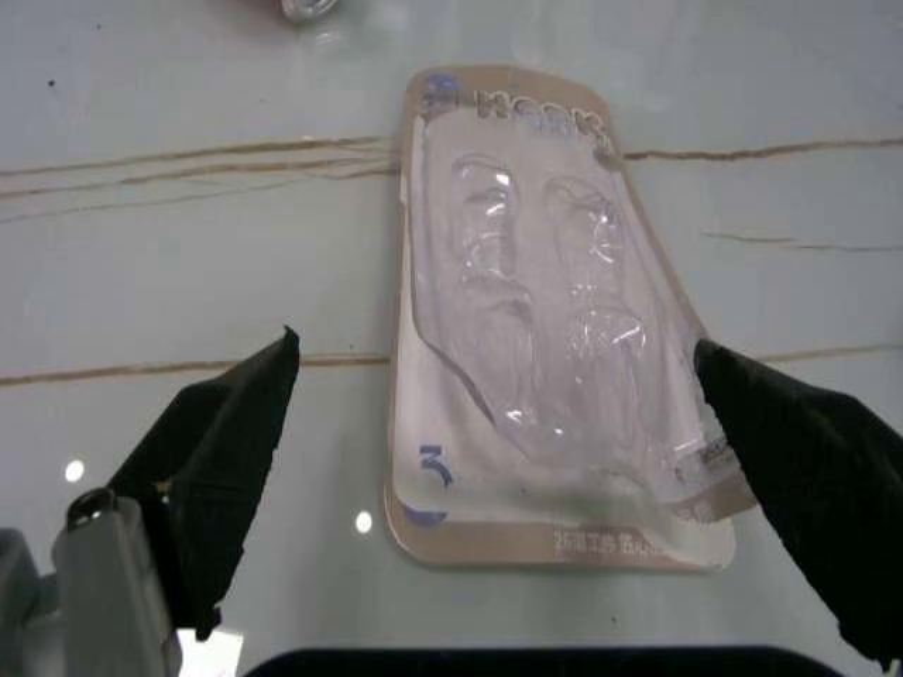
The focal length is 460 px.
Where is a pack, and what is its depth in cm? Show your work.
Pixel: (545, 309)
Opposite edges: (568, 566), (580, 87)
Size in pixels = √((580 - 568)² + (566 - 87)²) = 479 px
True size ≈ 19.4 cm
Depth = focal length · true size / size in pixels = 460 · 19.4 / 479 = 18.6 cm
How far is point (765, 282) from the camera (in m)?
0.19
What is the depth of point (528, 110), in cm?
23.0
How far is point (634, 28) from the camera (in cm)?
28.5
